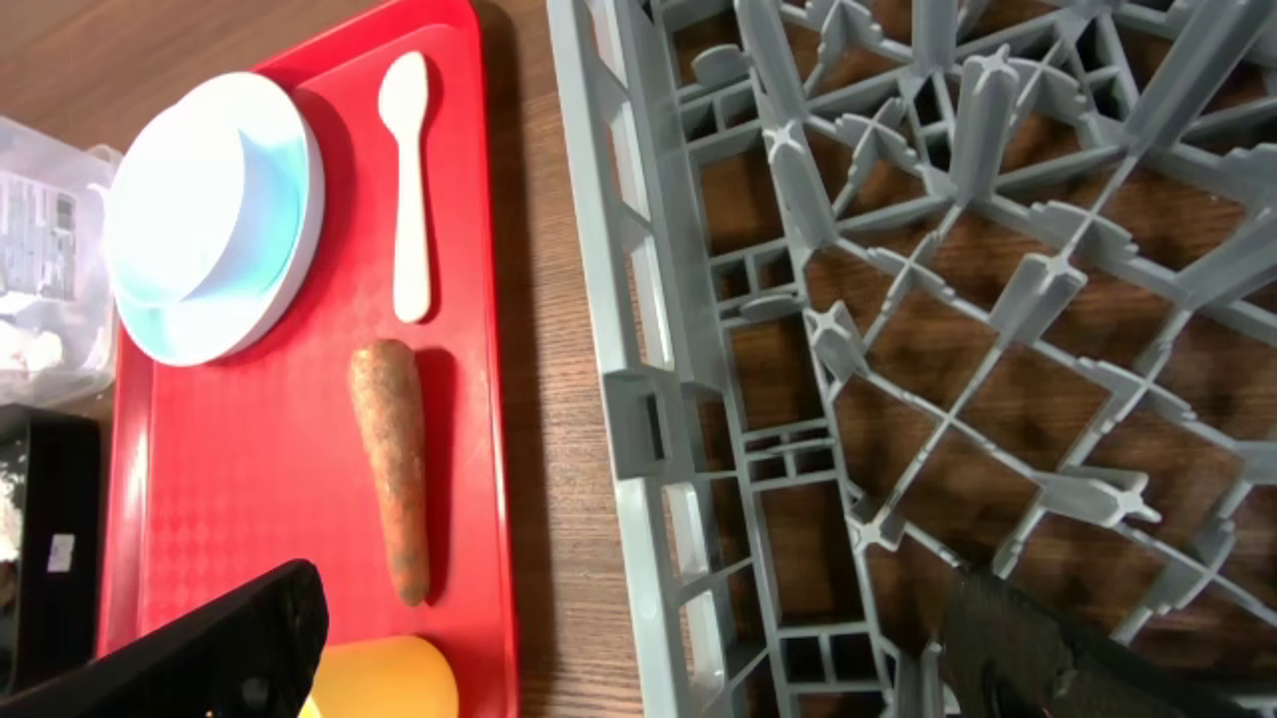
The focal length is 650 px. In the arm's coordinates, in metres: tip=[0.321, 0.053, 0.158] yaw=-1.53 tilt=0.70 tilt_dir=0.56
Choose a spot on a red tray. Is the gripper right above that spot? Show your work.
Red tray: at (242, 485)
Where the gripper would land: (800, 518)
Offset right in the image: about -0.320 m
Offset up in the image: about 0.005 m
Image right, in the arm's axes = (cos(yaw), sin(yaw)) = (cos(-1.53), sin(-1.53)) = (0.041, -0.999)
Image up, in the arm's axes = (-sin(yaw), cos(yaw)) = (0.999, 0.041)
Move = offset right * image right + offset up * image up = -0.320 * (0.041, -0.999) + 0.005 * (0.999, 0.041) = (-0.008, 0.320) m
Target = tip + move = (0.321, 0.053) + (-0.008, 0.320) = (0.313, 0.373) m
Length of the move = sqrt((-0.008)^2 + 0.320^2) = 0.320 m
Lined up (within 0.02 m)? 0.320 >= 0.02, so no
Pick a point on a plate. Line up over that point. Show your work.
Plate: at (188, 332)
Where the gripper would land: (800, 518)
Offset right in the image: about -0.354 m
Offset up in the image: about 0.096 m
Image right, in the arm's axes = (cos(yaw), sin(yaw)) = (cos(-1.53), sin(-1.53)) = (0.041, -0.999)
Image up, in the arm's axes = (-sin(yaw), cos(yaw)) = (0.999, 0.041)
Move = offset right * image right + offset up * image up = -0.354 * (0.041, -0.999) + 0.096 * (0.999, 0.041) = (0.081, 0.358) m
Target = tip + move = (0.321, 0.053) + (0.081, 0.358) = (0.402, 0.411) m
Length of the move = sqrt(0.081^2 + 0.358^2) = 0.367 m
Lined up already (within 0.02 m)? 0.367 >= 0.02, so no
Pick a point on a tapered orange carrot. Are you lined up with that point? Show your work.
Tapered orange carrot: at (384, 361)
Where the gripper would land: (800, 518)
Offset right in the image: about -0.186 m
Offset up in the image: about 0.067 m
Image right, in the arm's axes = (cos(yaw), sin(yaw)) = (cos(-1.53), sin(-1.53)) = (0.041, -0.999)
Image up, in the arm's axes = (-sin(yaw), cos(yaw)) = (0.999, 0.041)
Move = offset right * image right + offset up * image up = -0.186 * (0.041, -0.999) + 0.067 * (0.999, 0.041) = (0.059, 0.189) m
Target = tip + move = (0.321, 0.053) + (0.059, 0.189) = (0.380, 0.242) m
Length of the move = sqrt(0.059^2 + 0.189^2) = 0.198 m
Lined up (within 0.02 m)? 0.198 >= 0.02, so no
